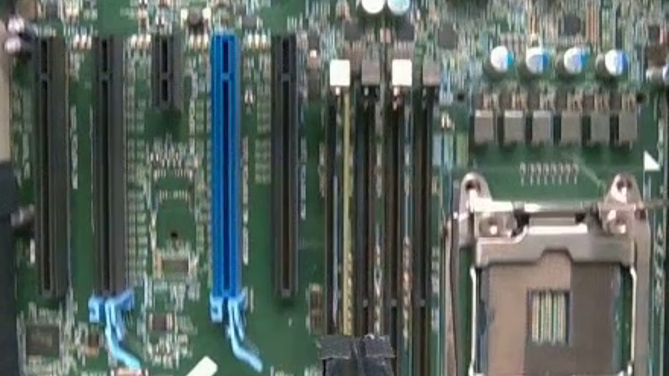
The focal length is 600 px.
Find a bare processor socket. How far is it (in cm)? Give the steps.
Position in the image: (552, 302)
Endpoints: (470, 305), (649, 302)
Size in pixels = √((649 - 470)² + (305 - 302)²) = 179 px
True size ≈ 6.8 cm
Distance = focal length · true size / size in pixels = 600 · 6.8 / 179 = 22.8 cm
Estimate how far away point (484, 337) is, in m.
0.22
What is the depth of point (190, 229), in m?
0.21
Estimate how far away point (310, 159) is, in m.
0.22
